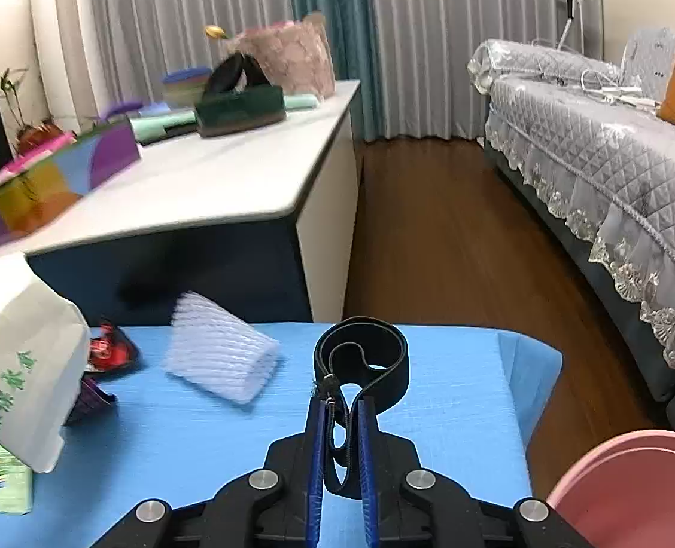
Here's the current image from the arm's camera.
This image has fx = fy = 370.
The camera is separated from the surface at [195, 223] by 0.241m.
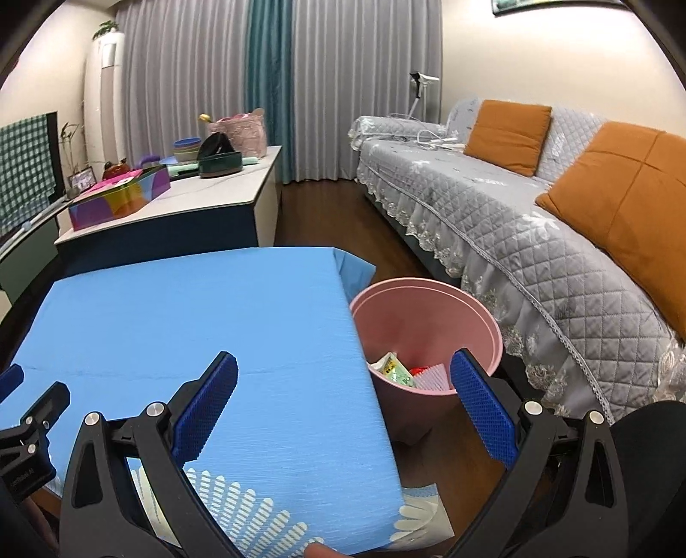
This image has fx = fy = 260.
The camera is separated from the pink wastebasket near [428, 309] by 0.490m.
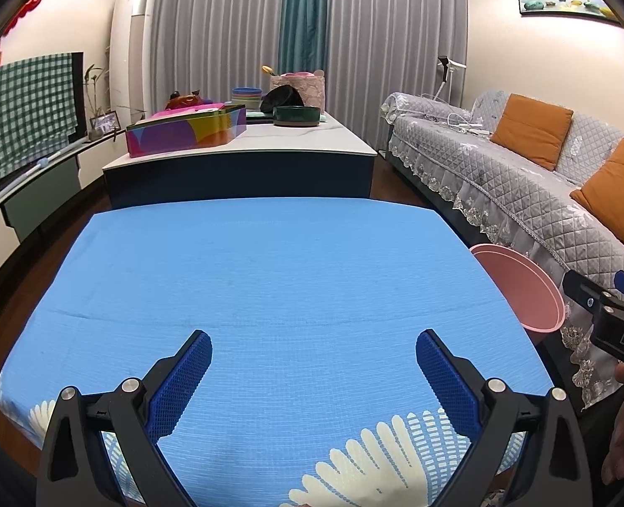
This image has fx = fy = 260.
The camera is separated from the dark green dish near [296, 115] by 0.669m.
